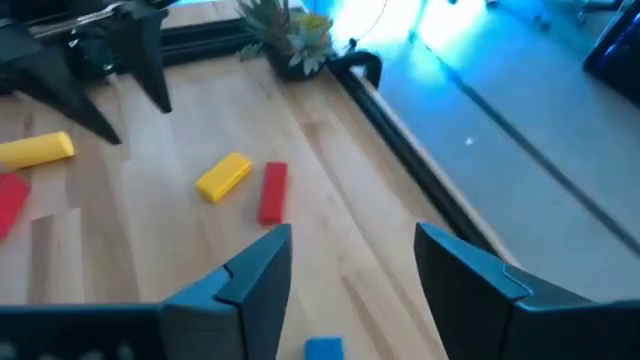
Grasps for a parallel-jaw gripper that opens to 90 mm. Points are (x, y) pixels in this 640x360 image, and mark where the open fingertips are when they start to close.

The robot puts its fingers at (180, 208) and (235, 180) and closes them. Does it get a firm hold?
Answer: No

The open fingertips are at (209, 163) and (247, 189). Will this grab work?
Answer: Yes

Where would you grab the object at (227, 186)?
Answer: [[190, 198], [253, 157]]

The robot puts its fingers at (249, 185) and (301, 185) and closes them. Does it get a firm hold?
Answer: Yes

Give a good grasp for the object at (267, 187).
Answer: [[254, 192], [295, 196]]

